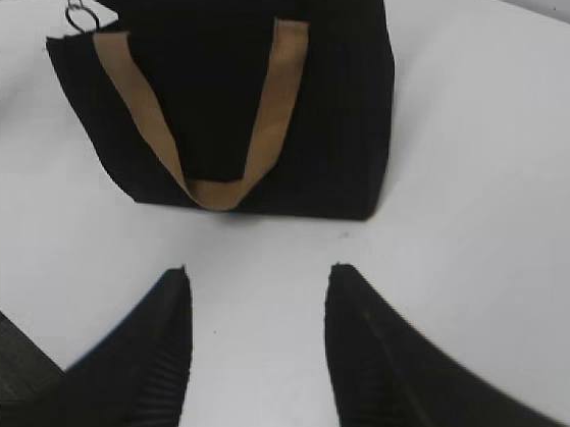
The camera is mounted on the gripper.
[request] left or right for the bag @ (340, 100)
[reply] The bag @ (340, 100)? right.
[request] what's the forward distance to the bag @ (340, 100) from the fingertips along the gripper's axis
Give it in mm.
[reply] Around 246 mm forward.
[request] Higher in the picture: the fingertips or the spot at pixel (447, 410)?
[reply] The fingertips are higher in the picture.
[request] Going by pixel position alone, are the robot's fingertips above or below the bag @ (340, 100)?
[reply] The robot's fingertips appear below the bag @ (340, 100) in the shot.
